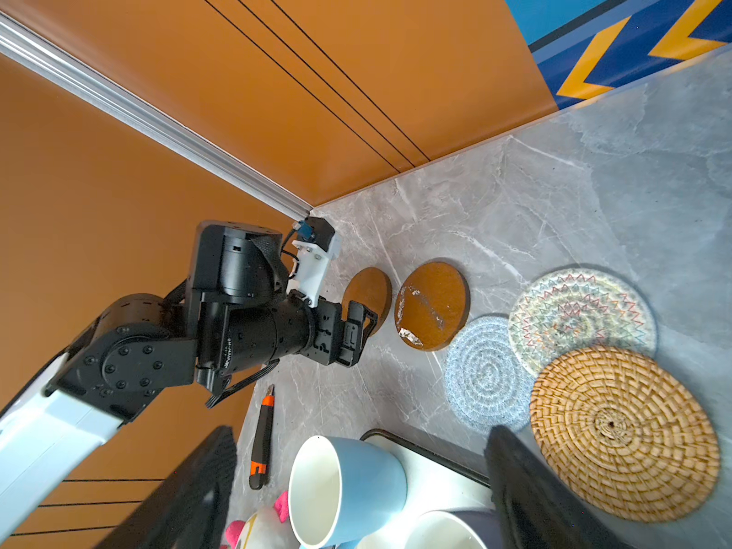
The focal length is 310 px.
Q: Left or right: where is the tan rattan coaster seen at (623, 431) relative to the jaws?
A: right
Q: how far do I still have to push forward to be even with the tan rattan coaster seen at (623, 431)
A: 3.3 inches
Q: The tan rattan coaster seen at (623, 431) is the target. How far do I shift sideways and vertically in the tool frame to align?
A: 7.5 inches to the right, then 4.4 inches down
